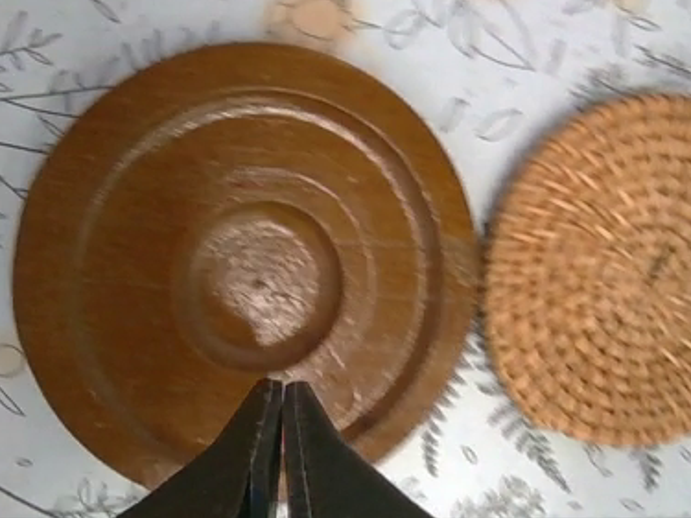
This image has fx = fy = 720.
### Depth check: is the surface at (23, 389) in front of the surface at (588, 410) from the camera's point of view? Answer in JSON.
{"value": true}

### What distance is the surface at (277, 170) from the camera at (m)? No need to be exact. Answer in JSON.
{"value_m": 0.17}

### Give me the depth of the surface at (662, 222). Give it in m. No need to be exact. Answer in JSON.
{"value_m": 0.20}

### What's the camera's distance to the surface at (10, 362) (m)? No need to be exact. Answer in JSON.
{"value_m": 0.16}

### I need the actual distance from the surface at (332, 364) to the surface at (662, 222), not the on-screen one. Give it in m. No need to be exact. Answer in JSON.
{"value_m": 0.10}

